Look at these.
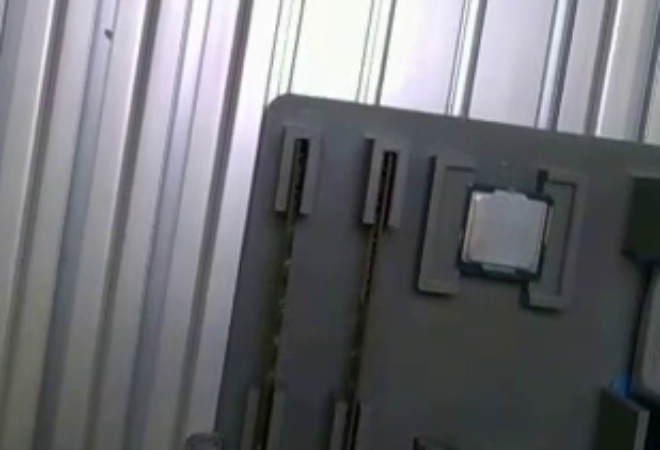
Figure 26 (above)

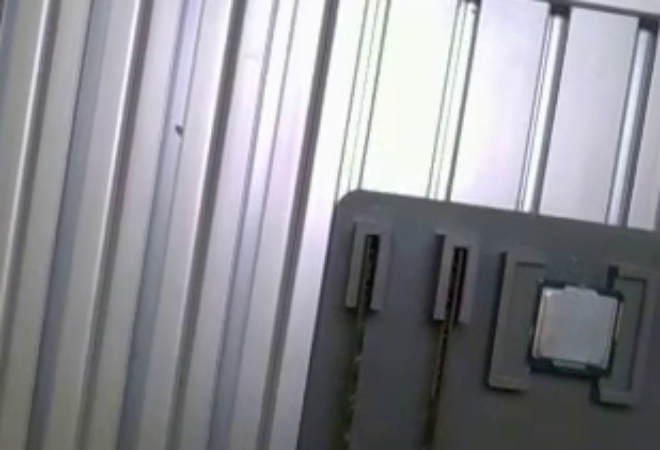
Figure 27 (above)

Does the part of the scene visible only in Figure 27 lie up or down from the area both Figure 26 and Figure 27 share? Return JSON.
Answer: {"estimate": "up"}
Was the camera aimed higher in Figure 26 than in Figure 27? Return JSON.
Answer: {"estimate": "no"}
